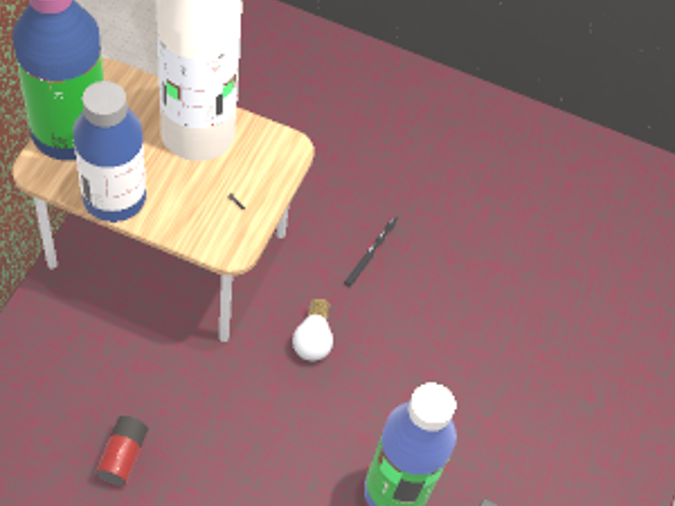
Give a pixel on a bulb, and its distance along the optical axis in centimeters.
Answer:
(313, 333), 92.9 centimeters

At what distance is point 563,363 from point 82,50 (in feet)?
1.583

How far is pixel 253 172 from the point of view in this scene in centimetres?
89.5

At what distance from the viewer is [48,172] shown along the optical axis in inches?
34.39

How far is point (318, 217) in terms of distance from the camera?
1038 millimetres

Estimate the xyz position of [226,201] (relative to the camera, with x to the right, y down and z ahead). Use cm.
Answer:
(-8.7, -4.0, 87.7)

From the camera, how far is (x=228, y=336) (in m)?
0.950

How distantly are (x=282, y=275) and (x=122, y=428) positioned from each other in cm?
21.2

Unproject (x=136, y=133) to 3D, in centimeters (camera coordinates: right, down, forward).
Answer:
(-14.4, -8.5, 79.7)

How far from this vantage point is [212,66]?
810 mm

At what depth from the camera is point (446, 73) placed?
1.154 m

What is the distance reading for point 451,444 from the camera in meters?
0.792

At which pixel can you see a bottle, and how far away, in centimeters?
(55, 61), 79.2 centimeters

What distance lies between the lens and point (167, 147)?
2.946ft
